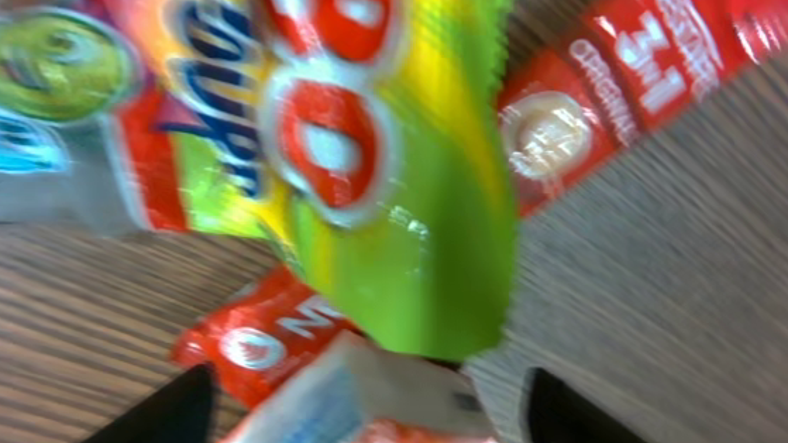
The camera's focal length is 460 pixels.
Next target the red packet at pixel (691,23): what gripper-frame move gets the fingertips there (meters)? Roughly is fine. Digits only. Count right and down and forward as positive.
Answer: [0.06, -0.07, 0.03]
